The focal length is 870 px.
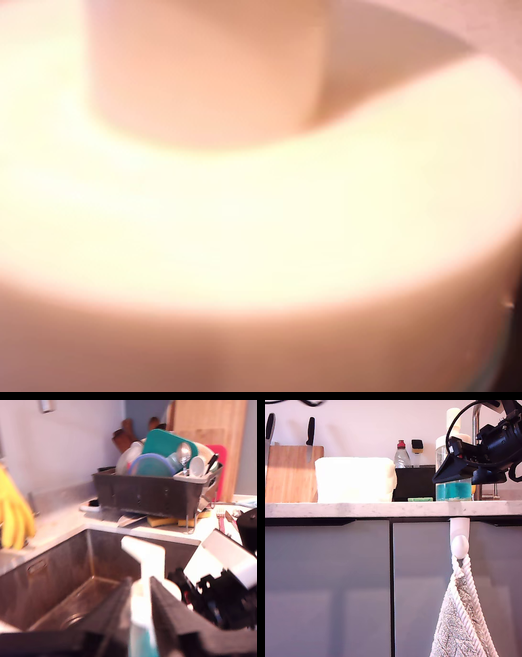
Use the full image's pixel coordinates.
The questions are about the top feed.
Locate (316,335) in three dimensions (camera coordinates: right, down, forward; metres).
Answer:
(0.004, 0.010, 0.061)

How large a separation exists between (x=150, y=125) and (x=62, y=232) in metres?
0.01

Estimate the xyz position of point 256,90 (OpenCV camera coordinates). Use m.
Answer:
(0.000, -0.008, 0.068)

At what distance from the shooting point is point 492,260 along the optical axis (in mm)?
67

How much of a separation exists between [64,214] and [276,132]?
0.064 feet

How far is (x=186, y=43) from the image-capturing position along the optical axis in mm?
64

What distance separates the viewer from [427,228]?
6.7 centimetres

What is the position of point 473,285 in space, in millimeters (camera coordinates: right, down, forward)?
(16, 7, 67)

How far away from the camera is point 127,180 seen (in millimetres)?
66

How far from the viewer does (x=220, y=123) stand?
0.225ft

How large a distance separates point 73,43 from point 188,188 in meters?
0.03

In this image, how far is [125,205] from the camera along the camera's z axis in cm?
6.3

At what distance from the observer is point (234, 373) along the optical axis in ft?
0.20

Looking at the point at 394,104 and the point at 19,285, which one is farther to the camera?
the point at 394,104

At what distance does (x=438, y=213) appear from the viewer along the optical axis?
2.67 inches

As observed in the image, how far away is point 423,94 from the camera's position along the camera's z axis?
0.08 metres

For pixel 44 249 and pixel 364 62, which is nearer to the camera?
pixel 44 249

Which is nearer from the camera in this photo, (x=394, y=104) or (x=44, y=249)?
(x=44, y=249)

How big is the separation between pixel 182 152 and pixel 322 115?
14mm
